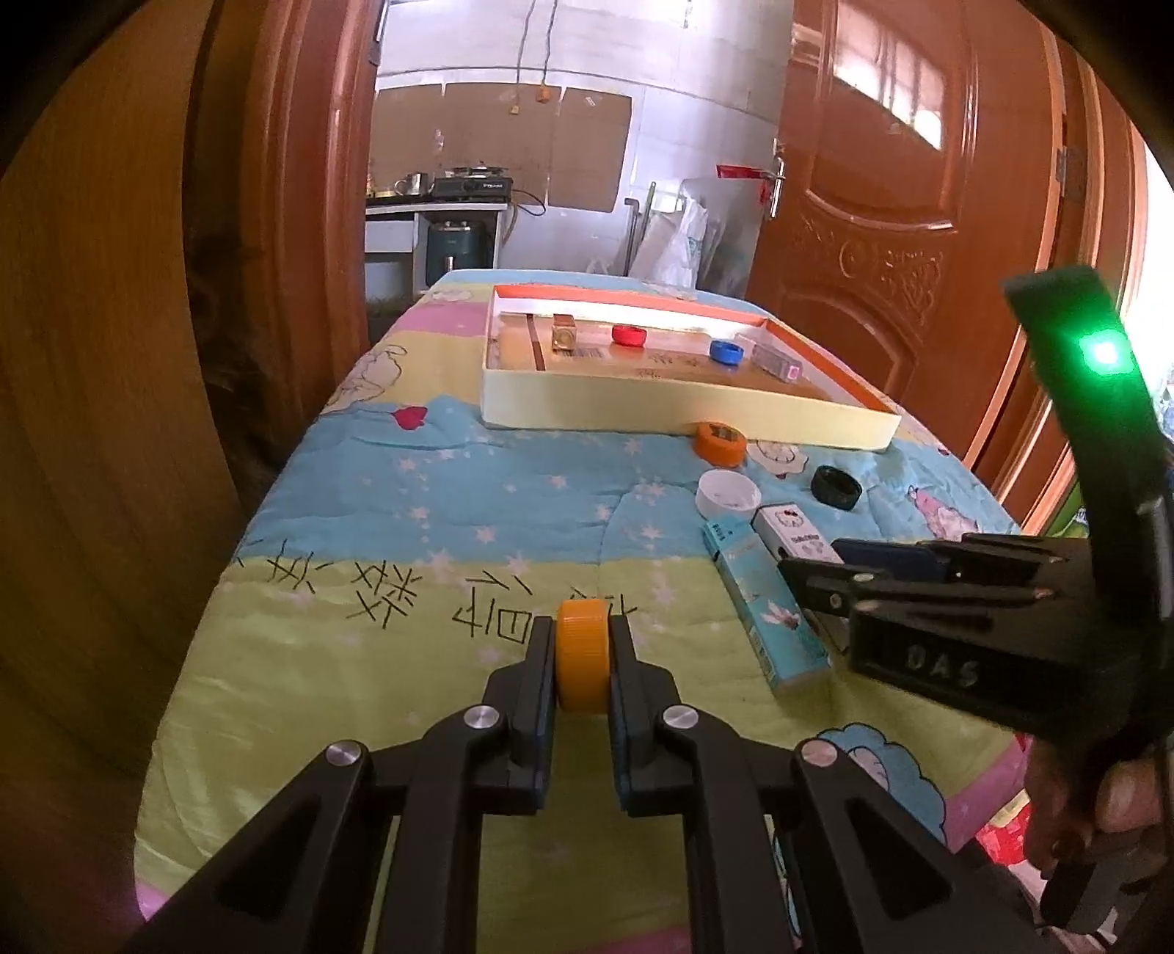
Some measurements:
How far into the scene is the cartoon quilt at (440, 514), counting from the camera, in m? Depth: 0.177 m.
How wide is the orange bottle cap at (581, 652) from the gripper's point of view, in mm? Somewhere near 12 mm.
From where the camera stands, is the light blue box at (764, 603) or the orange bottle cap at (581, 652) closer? The orange bottle cap is in front.
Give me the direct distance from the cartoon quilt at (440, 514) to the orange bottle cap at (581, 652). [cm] Estimated: 10.2 cm.
